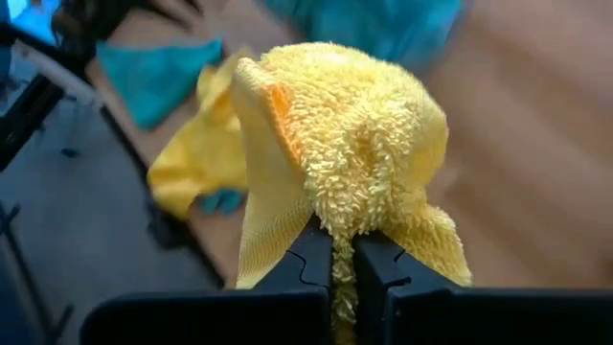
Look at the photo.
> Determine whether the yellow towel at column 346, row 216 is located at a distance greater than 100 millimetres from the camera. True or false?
False
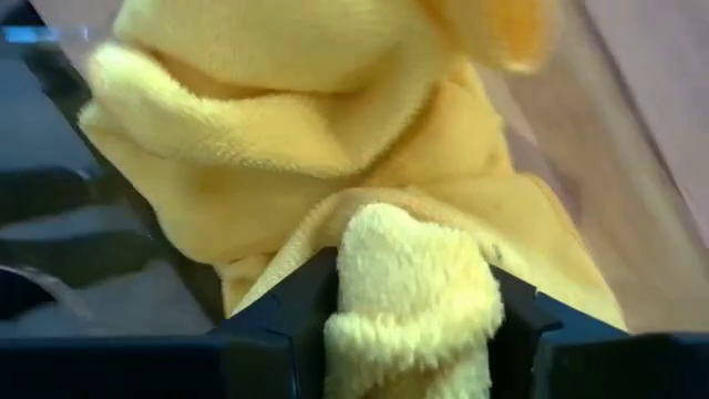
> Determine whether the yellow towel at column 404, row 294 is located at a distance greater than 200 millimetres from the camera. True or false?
False
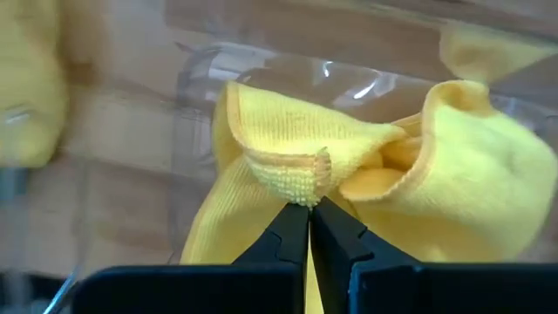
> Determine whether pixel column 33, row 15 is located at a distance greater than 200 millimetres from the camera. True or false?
False
